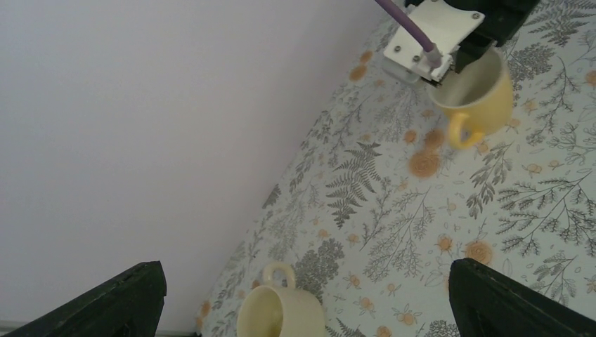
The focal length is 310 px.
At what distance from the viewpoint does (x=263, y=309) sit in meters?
0.437

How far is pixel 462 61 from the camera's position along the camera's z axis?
309 millimetres

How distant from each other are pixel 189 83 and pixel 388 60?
0.318 meters

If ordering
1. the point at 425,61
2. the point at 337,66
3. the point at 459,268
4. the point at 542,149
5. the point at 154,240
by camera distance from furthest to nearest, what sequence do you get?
the point at 337,66
the point at 154,240
the point at 542,149
the point at 425,61
the point at 459,268

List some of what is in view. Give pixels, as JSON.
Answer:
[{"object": "cream-white cup", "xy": [281, 312]}]

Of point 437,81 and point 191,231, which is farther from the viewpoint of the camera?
point 191,231

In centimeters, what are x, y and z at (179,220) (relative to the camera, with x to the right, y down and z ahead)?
(-21.2, 9.3, 53.7)

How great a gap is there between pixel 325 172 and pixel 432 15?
1.087 feet

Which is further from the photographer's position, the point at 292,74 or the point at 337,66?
the point at 337,66

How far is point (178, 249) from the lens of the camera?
555 mm

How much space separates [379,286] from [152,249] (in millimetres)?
383

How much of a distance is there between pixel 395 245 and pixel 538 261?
157 mm

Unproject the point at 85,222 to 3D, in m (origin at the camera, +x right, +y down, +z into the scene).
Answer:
(-0.319, 0.081, 0.449)

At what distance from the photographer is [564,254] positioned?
0.304m

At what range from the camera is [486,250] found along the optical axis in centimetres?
34.9

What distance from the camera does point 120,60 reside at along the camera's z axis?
0.410 metres

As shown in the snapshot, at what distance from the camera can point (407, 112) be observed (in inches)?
19.70

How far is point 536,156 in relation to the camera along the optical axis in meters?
0.356
